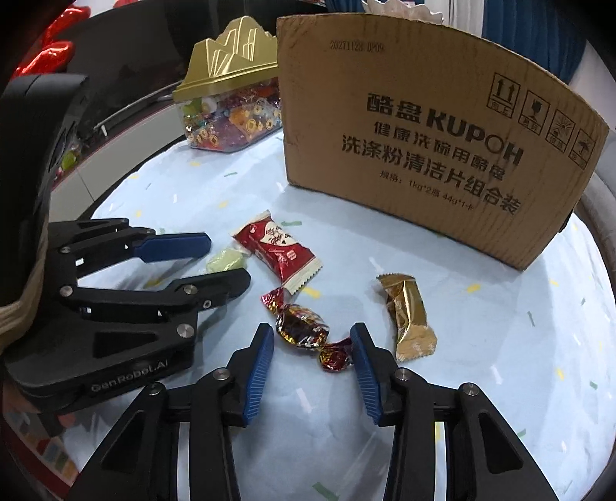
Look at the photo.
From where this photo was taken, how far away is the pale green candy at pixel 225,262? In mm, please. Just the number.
150

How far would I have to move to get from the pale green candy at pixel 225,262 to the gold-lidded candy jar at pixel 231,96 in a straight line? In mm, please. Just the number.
211

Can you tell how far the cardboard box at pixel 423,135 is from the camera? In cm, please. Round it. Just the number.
12

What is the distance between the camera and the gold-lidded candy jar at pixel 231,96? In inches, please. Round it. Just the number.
8

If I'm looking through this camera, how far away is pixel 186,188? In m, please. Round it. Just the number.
0.22

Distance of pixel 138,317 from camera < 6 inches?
Yes.

